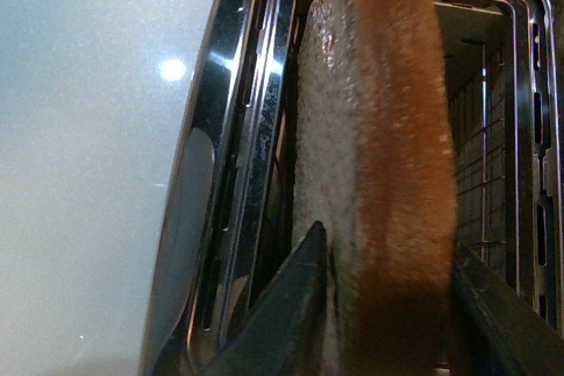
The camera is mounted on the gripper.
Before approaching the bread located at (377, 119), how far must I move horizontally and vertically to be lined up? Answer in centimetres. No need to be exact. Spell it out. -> left zero centimetres / up three centimetres
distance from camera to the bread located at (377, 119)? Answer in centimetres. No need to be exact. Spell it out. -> eight centimetres
